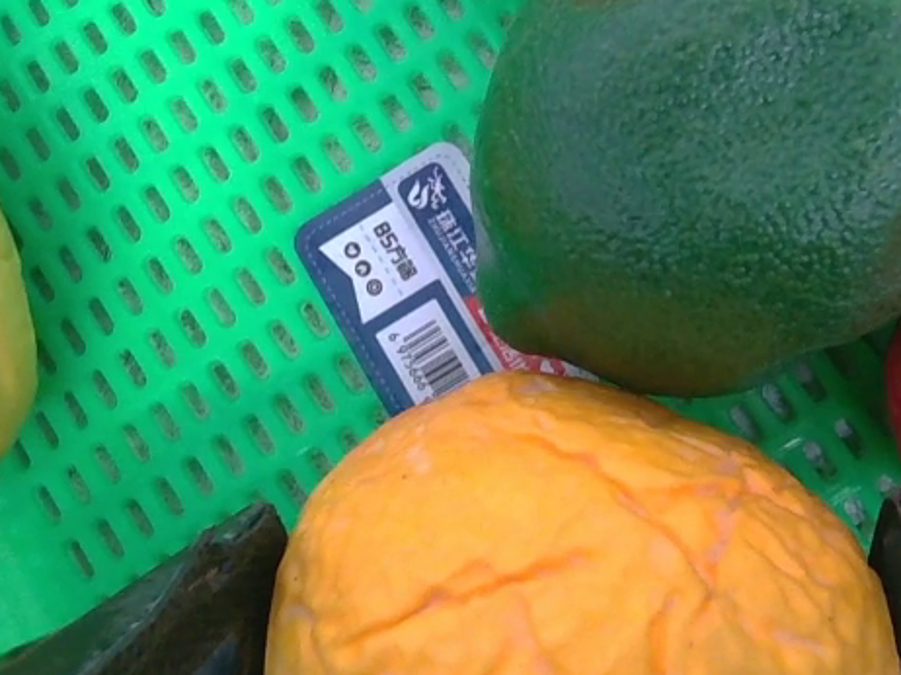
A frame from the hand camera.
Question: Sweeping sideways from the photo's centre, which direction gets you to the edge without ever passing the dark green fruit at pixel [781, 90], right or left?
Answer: left

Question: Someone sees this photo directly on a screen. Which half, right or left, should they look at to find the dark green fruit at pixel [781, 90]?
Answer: right

